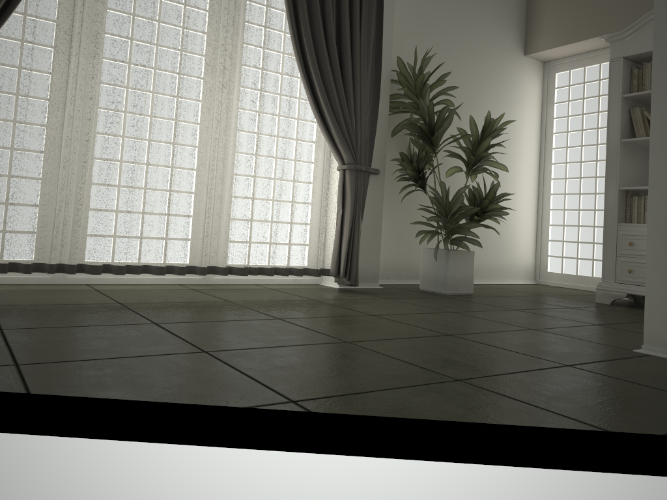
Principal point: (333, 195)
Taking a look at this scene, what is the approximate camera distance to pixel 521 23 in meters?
6.32

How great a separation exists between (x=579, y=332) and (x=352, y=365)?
64.6 inches

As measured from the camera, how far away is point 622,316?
384cm

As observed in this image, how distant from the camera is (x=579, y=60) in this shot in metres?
6.17

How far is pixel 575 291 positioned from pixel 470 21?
115 inches

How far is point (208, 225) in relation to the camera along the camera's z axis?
3.85 metres

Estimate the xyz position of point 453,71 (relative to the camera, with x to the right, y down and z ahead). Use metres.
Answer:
(1.19, -1.23, 5.72)

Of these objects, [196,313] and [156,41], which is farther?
[156,41]

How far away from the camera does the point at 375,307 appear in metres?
3.50

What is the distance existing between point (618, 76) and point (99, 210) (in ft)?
13.4

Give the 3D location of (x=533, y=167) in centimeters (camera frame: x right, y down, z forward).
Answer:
(222, -31, 640)

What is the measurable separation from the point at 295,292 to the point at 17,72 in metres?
2.19

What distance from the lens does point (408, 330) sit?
2747mm

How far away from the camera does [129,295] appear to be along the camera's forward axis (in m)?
3.36

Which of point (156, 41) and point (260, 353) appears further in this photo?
point (156, 41)

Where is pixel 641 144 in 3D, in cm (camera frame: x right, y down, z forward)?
(255, -42, 475)

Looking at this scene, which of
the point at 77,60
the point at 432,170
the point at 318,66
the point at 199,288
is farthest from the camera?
the point at 432,170

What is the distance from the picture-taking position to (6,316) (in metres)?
2.46

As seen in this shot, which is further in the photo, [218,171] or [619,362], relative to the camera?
[218,171]

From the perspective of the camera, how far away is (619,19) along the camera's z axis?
5.45 metres

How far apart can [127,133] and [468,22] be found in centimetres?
375

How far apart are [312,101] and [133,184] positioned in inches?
54.3

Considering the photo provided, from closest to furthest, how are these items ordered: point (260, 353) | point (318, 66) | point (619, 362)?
point (260, 353) < point (619, 362) < point (318, 66)
